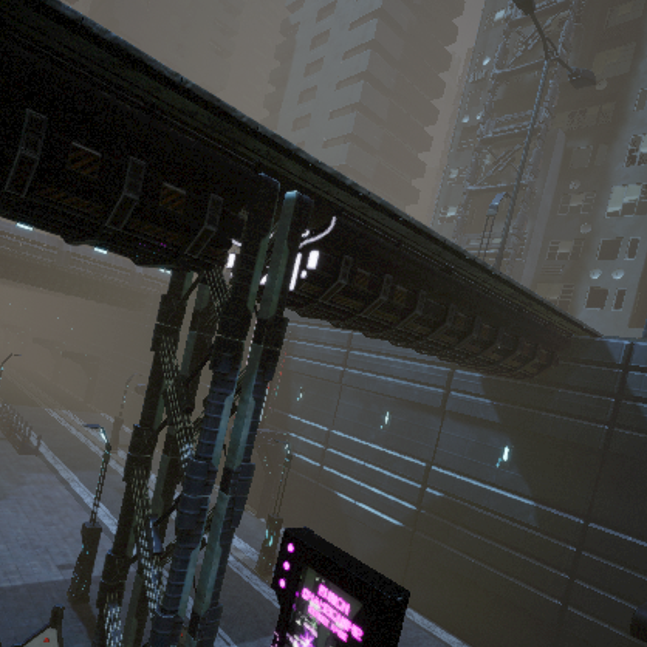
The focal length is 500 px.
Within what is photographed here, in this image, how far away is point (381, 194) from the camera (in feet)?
186

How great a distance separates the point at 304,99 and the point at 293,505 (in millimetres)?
47772

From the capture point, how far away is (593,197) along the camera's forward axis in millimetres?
33491

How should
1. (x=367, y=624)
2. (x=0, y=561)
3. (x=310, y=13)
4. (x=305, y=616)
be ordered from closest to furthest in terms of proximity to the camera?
(x=367, y=624)
(x=305, y=616)
(x=0, y=561)
(x=310, y=13)

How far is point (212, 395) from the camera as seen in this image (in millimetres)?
8919

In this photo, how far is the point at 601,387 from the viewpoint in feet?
55.6

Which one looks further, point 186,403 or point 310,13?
point 310,13

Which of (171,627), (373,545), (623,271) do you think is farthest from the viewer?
(623,271)

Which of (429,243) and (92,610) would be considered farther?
(92,610)

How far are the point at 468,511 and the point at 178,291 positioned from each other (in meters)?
14.2

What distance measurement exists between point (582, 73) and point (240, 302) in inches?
1005

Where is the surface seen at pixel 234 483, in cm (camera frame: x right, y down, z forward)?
(-176, 317, 931)

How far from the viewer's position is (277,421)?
27673 millimetres

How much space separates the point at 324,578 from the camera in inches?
291

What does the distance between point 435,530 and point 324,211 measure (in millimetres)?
14554

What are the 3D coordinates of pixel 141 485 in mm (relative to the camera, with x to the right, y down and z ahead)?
(-4020, 3584, 10278)

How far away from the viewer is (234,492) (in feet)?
30.6

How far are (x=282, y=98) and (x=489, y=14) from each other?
83.6 feet

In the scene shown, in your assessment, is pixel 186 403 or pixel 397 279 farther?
pixel 397 279

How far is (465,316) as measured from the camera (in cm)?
1362

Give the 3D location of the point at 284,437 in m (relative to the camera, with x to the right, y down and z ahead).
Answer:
(-2.22, 6.35, 26.58)

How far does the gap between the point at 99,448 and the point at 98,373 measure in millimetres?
17651

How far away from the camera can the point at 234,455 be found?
934 cm
